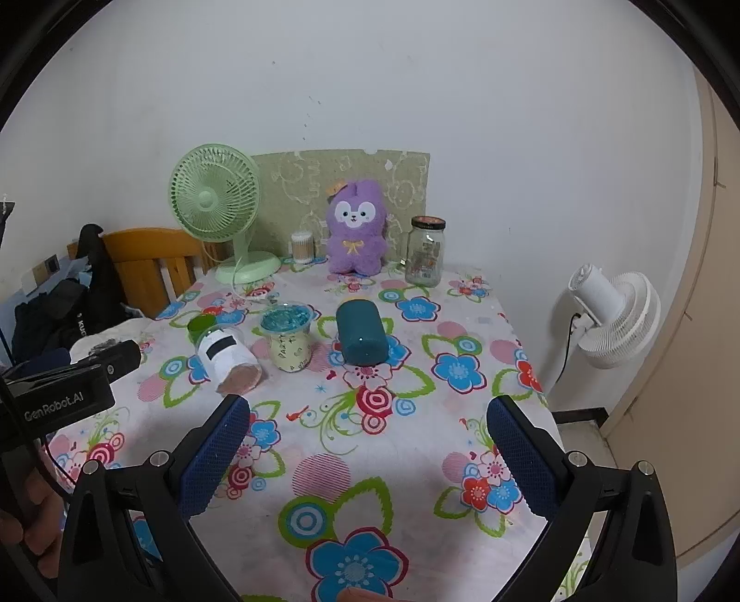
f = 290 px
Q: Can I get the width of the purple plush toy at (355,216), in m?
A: 0.124 meters wide.
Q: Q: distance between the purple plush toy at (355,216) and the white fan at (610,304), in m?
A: Roughly 0.667 meters.
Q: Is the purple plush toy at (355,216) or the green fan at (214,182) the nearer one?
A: It looks like the green fan is nearer.
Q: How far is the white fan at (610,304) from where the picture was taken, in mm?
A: Depth: 522 millimeters.
